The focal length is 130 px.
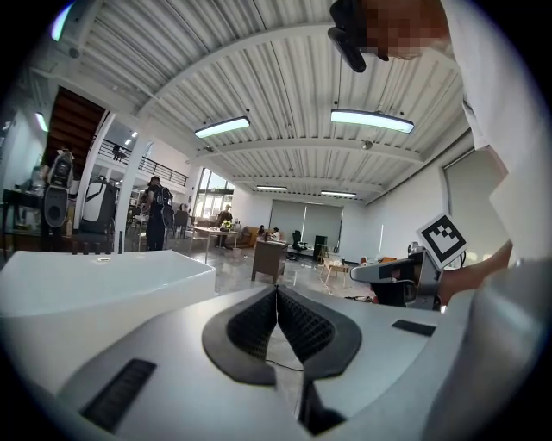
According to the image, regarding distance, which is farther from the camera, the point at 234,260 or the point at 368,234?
the point at 368,234

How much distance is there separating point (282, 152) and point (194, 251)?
12.010 ft

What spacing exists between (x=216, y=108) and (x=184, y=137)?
5.001 ft

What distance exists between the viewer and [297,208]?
4.946 meters

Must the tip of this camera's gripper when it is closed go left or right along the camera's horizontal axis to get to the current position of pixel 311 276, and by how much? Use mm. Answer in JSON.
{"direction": "right", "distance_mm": 941}

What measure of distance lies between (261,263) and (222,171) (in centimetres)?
367.1

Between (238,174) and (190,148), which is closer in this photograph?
(190,148)

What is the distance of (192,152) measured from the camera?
10.130 ft

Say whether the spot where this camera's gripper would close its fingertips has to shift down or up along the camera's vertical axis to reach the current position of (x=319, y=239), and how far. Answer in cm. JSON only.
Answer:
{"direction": "down", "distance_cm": 59.4}

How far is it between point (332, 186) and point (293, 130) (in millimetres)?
2787

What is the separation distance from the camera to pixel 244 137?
2560 millimetres

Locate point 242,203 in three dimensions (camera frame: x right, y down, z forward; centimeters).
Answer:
(-125.0, -77.6, 519.0)

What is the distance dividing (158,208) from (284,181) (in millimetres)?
3755

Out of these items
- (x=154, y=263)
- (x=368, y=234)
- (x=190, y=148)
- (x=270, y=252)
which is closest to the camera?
(x=154, y=263)

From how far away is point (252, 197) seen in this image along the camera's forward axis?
16.847 ft

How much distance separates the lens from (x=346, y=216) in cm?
466.9

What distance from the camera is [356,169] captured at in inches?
119.02

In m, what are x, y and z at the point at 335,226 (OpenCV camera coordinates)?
(2.344, 0.127, 4.632)

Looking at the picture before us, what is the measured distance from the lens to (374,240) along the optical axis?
3.991 m

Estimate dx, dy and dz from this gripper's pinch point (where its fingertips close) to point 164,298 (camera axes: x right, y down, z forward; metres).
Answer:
(-0.619, 0.372, 0.431)

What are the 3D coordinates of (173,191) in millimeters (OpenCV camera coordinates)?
(-4290, -1345, 4749)

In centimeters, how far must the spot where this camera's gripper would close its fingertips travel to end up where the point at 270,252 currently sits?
216.7

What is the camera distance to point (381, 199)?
12.551ft

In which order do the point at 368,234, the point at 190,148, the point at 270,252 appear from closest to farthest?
the point at 270,252 → the point at 190,148 → the point at 368,234

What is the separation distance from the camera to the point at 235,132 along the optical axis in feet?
7.875

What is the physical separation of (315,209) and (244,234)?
9.702ft
